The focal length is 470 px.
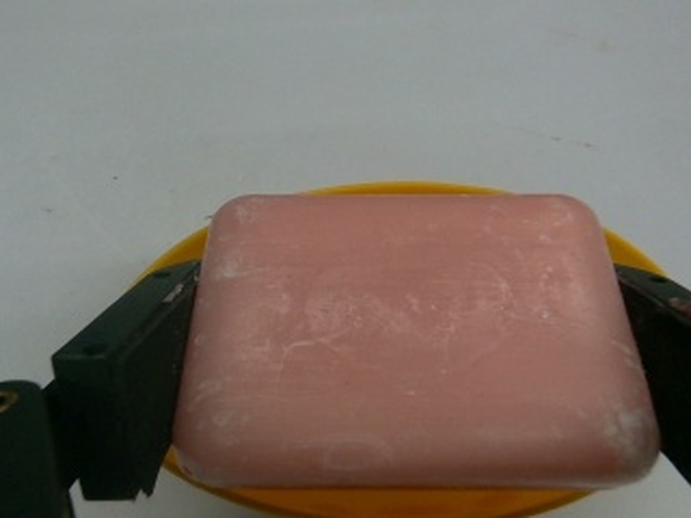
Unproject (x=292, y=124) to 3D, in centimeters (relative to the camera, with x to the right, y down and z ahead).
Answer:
(-2.3, -5.8, 20.3)

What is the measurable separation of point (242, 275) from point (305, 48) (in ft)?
0.592

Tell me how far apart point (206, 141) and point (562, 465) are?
0.585 ft

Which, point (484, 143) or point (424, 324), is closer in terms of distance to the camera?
point (424, 324)

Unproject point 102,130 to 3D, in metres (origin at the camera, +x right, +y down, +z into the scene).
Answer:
(-0.104, -0.055, 0.201)

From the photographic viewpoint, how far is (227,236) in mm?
85

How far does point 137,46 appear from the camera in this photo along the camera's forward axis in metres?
0.228

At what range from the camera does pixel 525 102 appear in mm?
211

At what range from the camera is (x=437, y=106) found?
8.25 inches

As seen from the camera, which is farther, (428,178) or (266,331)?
(428,178)

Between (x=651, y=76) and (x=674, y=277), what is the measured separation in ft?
0.364

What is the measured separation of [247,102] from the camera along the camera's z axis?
209 mm

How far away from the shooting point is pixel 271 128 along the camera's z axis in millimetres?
202

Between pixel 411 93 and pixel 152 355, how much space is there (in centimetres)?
17.9

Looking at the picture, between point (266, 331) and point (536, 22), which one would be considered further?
point (536, 22)

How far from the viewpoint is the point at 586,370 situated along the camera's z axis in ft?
0.234

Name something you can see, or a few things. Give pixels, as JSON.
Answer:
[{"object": "yellow-orange dish", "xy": [404, 193]}]

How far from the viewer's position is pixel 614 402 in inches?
2.71
